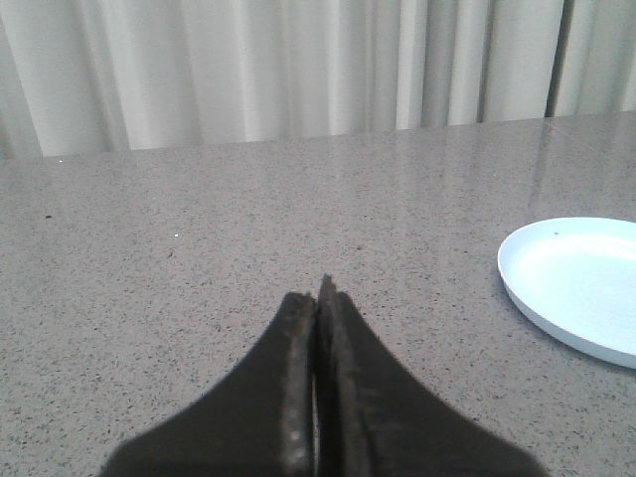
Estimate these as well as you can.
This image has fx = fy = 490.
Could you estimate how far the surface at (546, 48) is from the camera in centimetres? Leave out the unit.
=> 74
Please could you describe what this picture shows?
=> A dark, blurry gripper is in the foreground over a speckled grey-brown surface, with a white round dish partly in view at the right and pale vertical panels behind.
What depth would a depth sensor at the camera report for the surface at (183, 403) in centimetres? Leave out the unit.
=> 31
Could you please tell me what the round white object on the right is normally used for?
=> It looks like a plate or shallow dish, which is normally used for holding or serving food.
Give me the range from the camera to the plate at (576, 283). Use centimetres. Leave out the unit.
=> 40
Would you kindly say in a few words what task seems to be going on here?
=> Unclear, possibly approaching a dish
